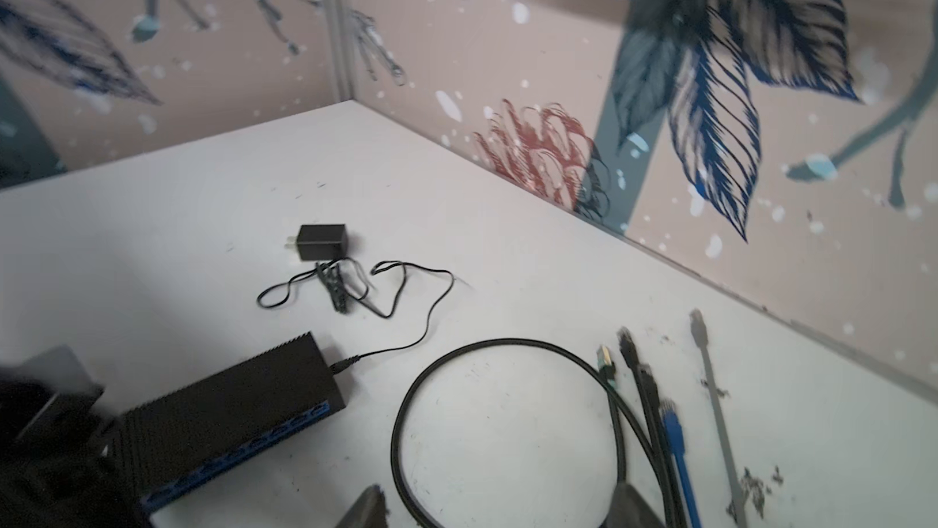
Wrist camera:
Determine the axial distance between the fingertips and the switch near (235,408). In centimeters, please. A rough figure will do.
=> 16
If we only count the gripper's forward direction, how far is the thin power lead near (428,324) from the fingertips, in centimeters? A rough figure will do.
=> 27
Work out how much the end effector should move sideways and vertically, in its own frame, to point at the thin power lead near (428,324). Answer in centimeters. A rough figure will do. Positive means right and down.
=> (-7, 12)
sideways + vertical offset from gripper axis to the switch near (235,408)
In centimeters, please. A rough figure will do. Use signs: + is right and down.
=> (-19, 12)
